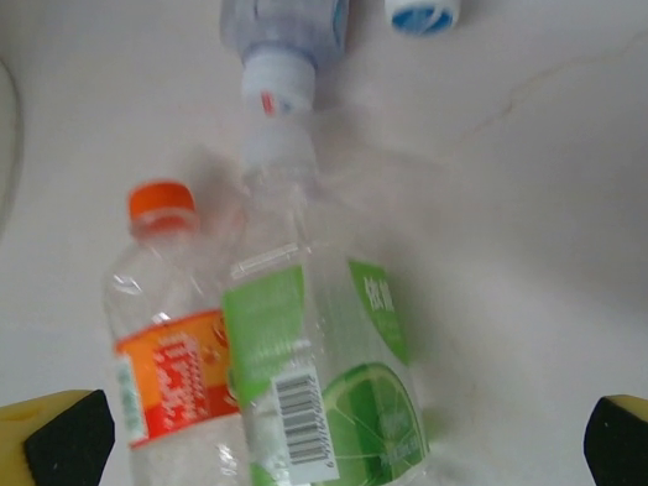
Is the plastic bottles seen at (319, 402) beyond where the jaws end up after a 2.9 centimeters advance along their pointing direction?
a. Yes
b. No
a
